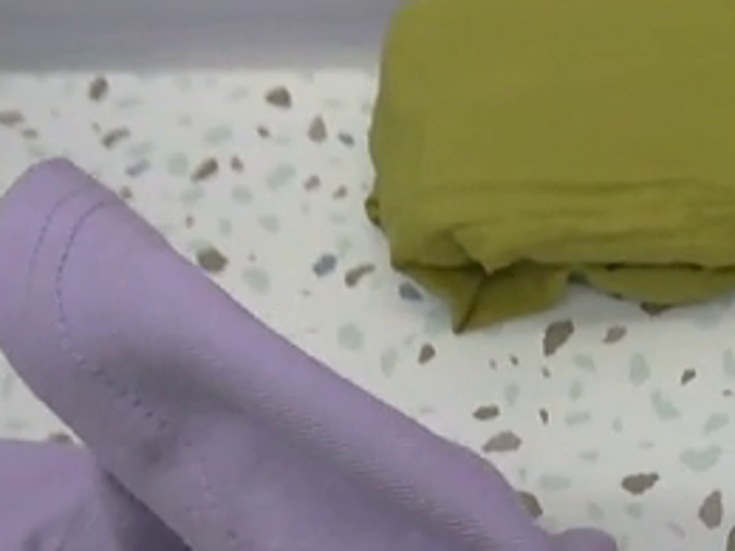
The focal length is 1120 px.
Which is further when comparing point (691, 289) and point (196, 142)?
point (196, 142)

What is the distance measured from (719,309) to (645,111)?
0.384 ft

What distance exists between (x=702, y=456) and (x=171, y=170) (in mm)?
385

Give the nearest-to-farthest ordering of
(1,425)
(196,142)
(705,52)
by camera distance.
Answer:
(705,52) → (1,425) → (196,142)

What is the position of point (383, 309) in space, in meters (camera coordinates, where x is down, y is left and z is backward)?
(0.020, -0.010, -0.654)

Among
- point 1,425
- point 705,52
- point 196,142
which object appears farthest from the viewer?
point 196,142

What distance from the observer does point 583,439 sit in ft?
1.894

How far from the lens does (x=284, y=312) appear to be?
66.9 cm

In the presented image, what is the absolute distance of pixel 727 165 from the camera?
55.6 cm

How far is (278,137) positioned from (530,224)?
0.786ft

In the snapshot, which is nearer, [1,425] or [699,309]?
[699,309]

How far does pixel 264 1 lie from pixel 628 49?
0.907ft

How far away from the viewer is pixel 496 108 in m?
0.590

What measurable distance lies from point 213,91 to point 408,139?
218 millimetres

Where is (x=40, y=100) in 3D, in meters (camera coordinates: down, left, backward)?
(-0.113, 0.212, -0.812)

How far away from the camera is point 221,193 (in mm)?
731

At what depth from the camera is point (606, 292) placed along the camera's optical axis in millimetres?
623

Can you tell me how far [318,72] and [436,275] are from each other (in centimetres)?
21.3

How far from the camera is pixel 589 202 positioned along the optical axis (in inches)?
22.03

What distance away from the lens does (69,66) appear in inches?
32.49

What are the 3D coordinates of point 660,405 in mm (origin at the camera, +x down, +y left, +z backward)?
(68, -155, -577)

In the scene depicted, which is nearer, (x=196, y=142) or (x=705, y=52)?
(x=705, y=52)

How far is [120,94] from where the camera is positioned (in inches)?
31.45
